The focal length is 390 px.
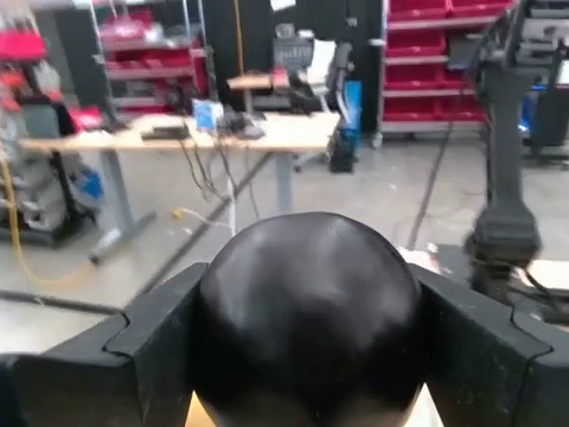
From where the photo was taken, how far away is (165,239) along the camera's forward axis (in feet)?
8.806

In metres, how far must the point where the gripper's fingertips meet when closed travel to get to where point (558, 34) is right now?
0.253

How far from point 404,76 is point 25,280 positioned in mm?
3958

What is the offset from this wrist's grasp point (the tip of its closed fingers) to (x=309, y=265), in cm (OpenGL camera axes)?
(-0.1, 1.0, 3.4)

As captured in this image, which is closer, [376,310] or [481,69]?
[376,310]

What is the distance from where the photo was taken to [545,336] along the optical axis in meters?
0.066

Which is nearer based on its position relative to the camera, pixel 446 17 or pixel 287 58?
pixel 446 17

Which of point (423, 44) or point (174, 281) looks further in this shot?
point (423, 44)

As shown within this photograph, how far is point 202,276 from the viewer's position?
0.093 m

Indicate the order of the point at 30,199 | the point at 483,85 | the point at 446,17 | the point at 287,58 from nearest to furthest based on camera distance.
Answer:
1. the point at 483,85
2. the point at 30,199
3. the point at 446,17
4. the point at 287,58

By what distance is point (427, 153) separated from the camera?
4086mm

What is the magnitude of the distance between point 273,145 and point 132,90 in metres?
3.687

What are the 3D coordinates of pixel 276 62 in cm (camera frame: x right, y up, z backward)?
(-9.6, 179.9, -457.9)

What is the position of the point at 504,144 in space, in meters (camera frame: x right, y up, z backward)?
(0.321, 0.101, -0.569)

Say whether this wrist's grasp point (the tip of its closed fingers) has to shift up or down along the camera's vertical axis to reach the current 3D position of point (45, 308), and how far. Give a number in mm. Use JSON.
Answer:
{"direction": "down", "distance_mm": 498}

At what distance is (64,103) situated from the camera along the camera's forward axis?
221.1 centimetres

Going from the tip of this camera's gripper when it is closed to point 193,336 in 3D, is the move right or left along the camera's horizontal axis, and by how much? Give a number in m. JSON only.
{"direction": "left", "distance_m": 0.027}

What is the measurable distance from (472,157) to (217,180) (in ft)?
8.426

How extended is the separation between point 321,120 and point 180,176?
1.937 metres

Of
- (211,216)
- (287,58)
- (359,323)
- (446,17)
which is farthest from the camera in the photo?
(287,58)

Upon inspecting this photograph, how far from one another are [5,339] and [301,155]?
299.3cm

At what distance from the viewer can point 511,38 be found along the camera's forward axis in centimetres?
25.8

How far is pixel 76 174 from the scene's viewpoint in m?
2.861

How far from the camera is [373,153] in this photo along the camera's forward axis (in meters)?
4.177

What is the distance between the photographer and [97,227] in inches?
112.88

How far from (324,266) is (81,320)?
7.229ft

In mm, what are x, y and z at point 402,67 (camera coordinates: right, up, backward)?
(1266, 1575, -4175)
